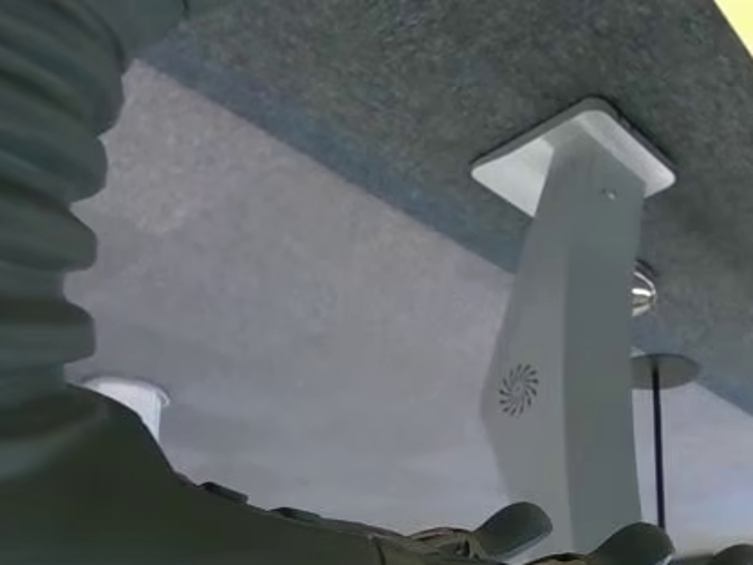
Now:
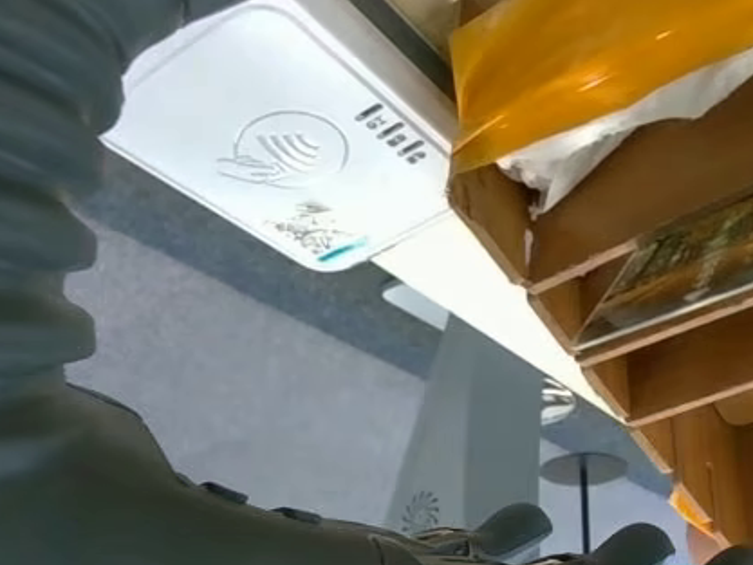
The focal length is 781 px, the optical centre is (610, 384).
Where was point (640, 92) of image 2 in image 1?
out of view
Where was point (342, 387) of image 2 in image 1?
[424, 277]
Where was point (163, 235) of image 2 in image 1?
[258, 106]
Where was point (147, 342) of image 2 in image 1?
[237, 226]
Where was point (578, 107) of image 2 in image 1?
out of view
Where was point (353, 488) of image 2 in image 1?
[427, 388]
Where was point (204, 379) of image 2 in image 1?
[291, 268]
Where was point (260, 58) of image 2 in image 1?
out of view
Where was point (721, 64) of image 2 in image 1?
out of view
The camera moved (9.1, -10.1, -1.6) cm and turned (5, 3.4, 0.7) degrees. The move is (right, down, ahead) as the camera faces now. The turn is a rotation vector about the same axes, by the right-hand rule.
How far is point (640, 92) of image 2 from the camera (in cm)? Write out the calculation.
Same point in image 1: out of view, so can't triangulate
Estimated depth ≈ 16.7 cm
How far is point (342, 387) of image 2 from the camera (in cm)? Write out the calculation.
Same point in image 1: (424, 277)
Lens distortion: small
With the camera's turn undone = (424, 277) rotated by (-5, -3.4, -0.7) degrees = (375, 347)
Disparity in y = 347 - 387 = -40 px
Pixels from centre = 347 - 384 = -37 px
Depth = (focal length * move down - pixels from centre * move ahead) / disparity = (781 * (-10.1) - (-37) * (-1.6)) / (-40) = (-7888.1 - 59.2) / (-40) = -7947.3 / (-40) = 198.7 cm
